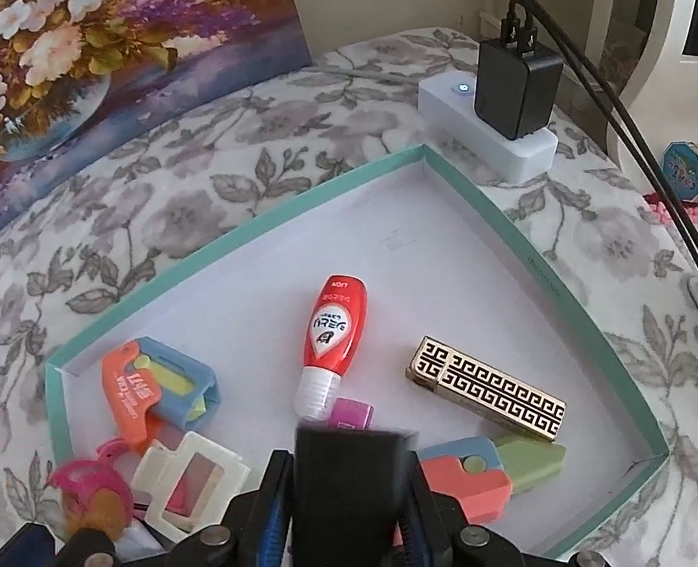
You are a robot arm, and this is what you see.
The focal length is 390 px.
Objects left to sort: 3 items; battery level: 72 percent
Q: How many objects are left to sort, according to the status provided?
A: There are 3 items left to sort.
Q: Which sits in front relative to the camera, the black block located at (345, 514) or the black charger located at (514, 93)?
A: black block
Q: How far from the camera would you say the orange-and-blue case located at (153, 388) is in inches? Leave out the unit.
A: 7.3
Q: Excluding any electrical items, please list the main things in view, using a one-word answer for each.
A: Tray, bottle, cloth, painting
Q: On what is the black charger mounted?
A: The black charger is mounted on a white block with a small blue light.
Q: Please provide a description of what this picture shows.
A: A white tray with a teal rim holds a red bottle, a patterned gold-and-black object and several colorful plastic items on a floral cloth, with a charger and a painting of flowers nearby.
Q: closer to camera: the red bottle located at (334, 330) or point (0, 379)?
A: red bottle located at (334, 330)
Q: Compare the depth of the teal-rimmed white tray located at (449, 249) and the gold patterned lighter located at (486, 388). Which is farther?
A: teal-rimmed white tray
